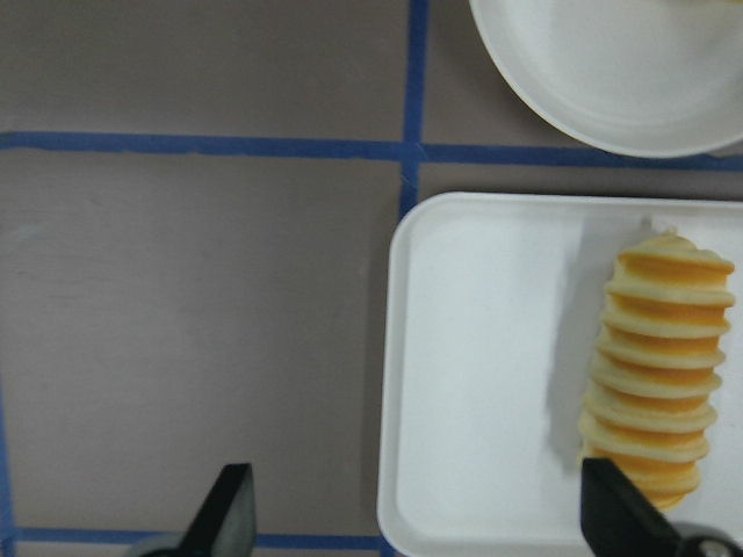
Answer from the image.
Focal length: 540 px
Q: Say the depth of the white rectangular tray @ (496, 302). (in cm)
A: 30.3 centimeters
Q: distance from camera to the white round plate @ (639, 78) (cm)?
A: 27.6 centimeters
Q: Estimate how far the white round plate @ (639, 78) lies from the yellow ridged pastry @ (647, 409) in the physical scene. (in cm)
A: 16.9 centimeters
